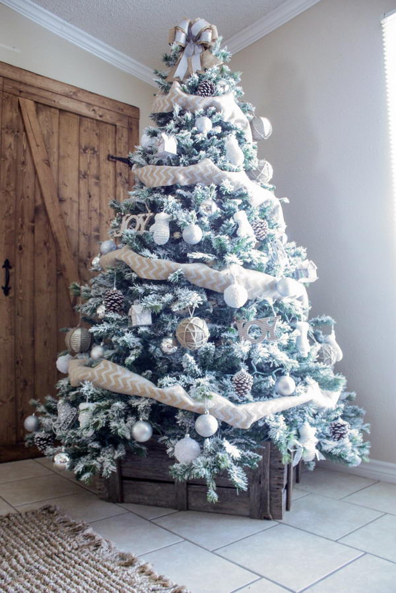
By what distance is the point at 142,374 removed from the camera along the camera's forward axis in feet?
5.17

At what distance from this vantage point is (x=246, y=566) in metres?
1.24

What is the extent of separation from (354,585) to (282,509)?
1.34 ft

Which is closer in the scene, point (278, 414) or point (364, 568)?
point (364, 568)

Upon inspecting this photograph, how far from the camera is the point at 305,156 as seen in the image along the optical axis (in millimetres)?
2320

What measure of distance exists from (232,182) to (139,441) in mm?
1009

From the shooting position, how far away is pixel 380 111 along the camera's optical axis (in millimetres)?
2006

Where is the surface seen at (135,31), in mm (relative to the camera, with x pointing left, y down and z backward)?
(364, -1550, -2609)

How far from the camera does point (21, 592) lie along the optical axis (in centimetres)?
110

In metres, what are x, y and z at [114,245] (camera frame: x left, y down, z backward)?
(0.36, -0.22, -1.93)

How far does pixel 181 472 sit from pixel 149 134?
137cm

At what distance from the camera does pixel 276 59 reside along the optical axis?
249 centimetres

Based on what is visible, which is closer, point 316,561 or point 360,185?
point 316,561

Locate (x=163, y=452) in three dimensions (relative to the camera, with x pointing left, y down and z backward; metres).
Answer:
(0.13, 0.57, -1.62)

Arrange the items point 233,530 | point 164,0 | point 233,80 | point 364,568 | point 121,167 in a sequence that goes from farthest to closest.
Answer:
point 121,167 > point 164,0 > point 233,80 > point 233,530 > point 364,568

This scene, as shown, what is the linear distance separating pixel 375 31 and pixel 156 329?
1.68 metres

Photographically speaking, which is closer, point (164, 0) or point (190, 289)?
point (190, 289)

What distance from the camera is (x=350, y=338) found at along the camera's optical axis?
2.10m

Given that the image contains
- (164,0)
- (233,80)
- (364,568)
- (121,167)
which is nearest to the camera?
(364,568)

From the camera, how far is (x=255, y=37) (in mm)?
2600

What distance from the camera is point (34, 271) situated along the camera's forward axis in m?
2.44

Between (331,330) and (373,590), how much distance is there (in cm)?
118

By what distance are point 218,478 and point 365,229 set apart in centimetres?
127
